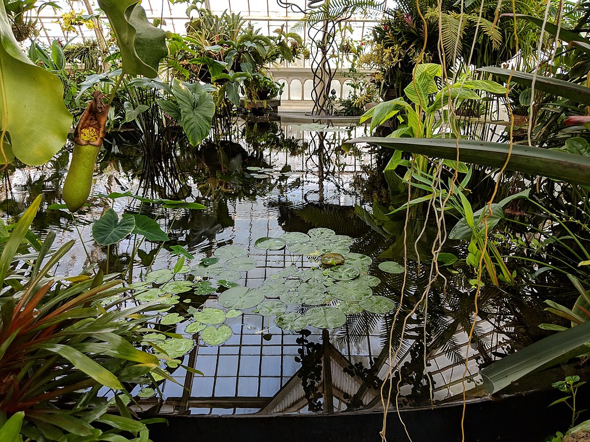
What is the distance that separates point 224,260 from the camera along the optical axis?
1.55m

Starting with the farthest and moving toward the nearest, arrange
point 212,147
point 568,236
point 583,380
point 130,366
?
point 212,147 → point 568,236 → point 583,380 → point 130,366

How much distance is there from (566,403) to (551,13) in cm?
135

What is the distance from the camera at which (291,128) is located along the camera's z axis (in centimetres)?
503

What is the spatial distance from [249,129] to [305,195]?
9.27ft

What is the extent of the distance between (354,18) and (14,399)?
10.2m

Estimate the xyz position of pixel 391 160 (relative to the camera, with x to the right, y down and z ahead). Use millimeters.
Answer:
(427, -269, 1836)

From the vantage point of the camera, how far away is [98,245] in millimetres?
1641

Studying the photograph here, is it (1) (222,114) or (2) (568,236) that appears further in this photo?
(1) (222,114)

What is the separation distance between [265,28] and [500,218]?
1060cm

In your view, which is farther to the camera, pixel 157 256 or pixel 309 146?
pixel 309 146

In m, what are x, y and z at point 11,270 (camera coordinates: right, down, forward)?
(-0.68, 0.12, 1.00)

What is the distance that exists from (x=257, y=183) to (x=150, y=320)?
4.96ft

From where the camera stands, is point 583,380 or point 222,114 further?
point 222,114

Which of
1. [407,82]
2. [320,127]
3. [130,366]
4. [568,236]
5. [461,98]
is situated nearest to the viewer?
[130,366]

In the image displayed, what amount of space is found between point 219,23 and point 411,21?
2849mm

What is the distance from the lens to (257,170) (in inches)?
115

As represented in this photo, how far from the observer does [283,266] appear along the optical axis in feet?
5.04

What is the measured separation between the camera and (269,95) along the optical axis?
5977 millimetres

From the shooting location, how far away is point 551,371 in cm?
101

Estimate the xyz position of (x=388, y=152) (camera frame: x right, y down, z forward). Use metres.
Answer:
(0.85, -0.63, 3.78)

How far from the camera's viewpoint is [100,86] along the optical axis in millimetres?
3838

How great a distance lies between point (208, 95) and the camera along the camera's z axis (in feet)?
7.52
